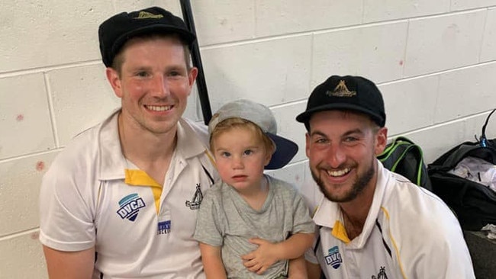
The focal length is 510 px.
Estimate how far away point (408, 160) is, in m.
2.012
